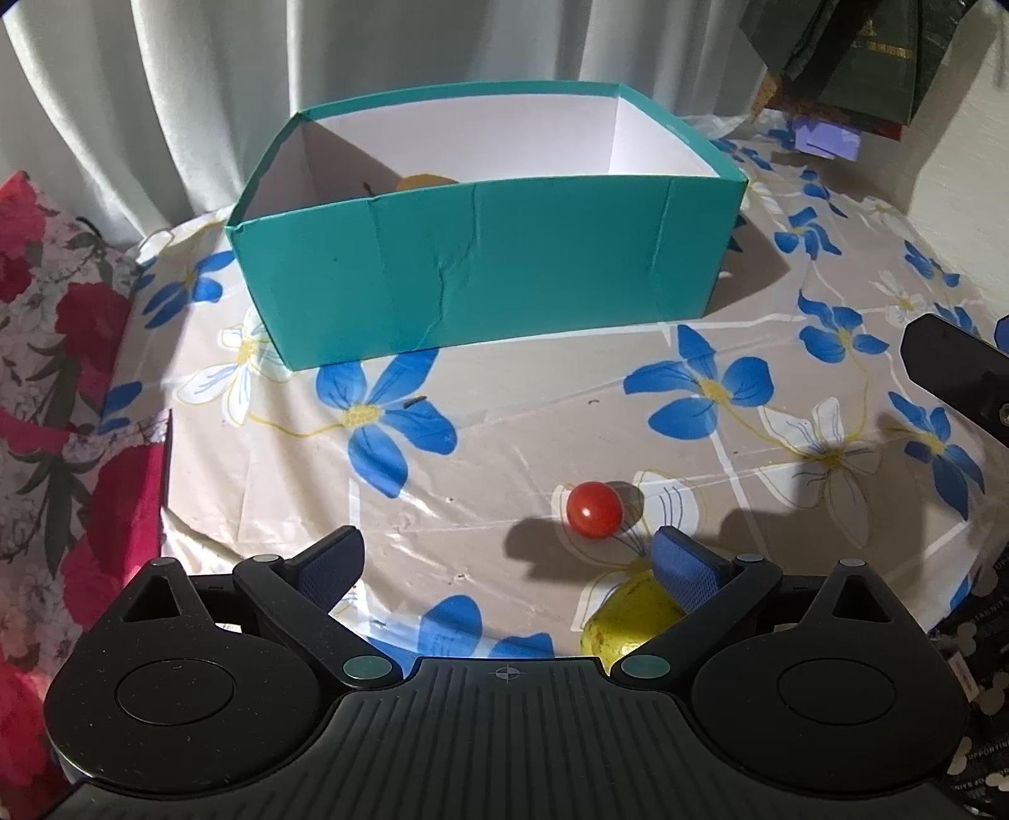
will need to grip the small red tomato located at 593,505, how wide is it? A grasp on the small red tomato located at 593,505 requires a jaw opening of about 2.6 cm.
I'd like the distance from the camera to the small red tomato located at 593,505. Looking through the camera, the small red tomato located at 593,505 is about 20.5 cm away.
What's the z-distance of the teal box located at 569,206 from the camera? By my estimate, the teal box located at 569,206 is 21.9 cm from the camera.
